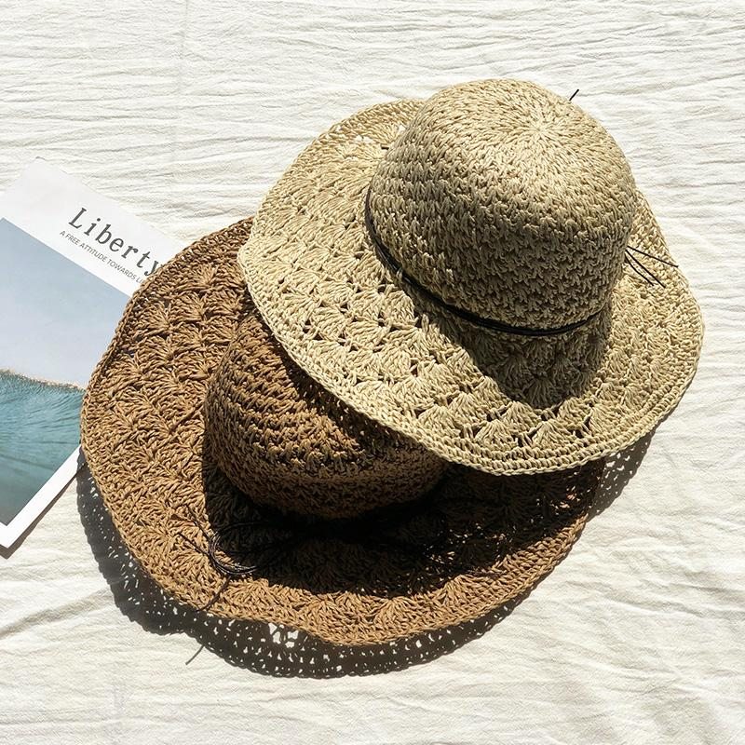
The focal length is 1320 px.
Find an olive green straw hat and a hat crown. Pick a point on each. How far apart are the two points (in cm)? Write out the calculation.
Olive green straw hat: pixel (478, 277), depth ~ 88.2 cm
Hat crown: pixel (507, 203), depth ~ 85.1 cm
Difference in the image plane ~ 4.9 cm
Depth difference = 88.2 - 85.1 = 3.1 cm
Total distance = sqrt(difference in the image plane**2 + depth difference**2) = sqrt(4.9**2 + 3.1**2) = 5.8 cm
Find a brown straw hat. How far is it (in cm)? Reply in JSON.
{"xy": [297, 477], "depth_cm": 97.1}
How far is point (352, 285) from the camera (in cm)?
92.5
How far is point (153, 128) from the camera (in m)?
1.27
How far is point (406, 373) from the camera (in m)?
0.91
